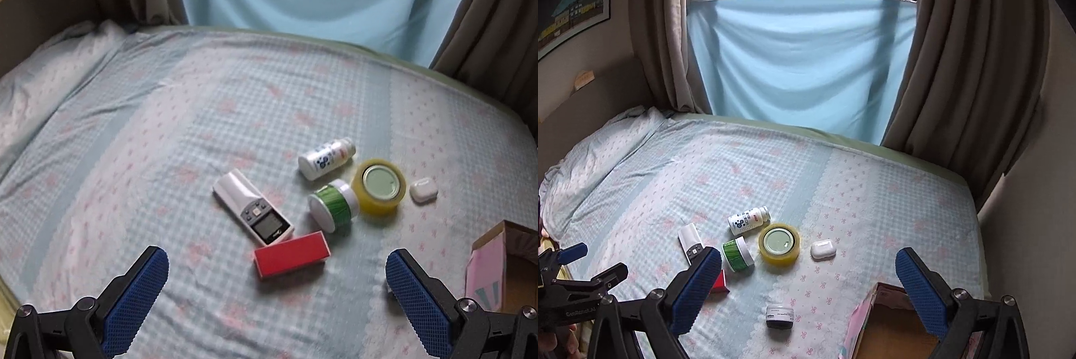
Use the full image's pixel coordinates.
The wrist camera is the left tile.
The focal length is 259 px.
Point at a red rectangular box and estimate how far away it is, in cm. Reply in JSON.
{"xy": [290, 255], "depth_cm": 35.4}
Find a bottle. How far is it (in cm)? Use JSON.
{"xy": [326, 158], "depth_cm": 44.7}
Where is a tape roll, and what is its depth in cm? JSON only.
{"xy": [382, 185], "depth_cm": 42.2}
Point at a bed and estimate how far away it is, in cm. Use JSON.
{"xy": [151, 137], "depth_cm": 51.7}
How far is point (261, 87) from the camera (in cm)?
60.6
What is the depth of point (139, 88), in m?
0.618
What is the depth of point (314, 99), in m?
0.584
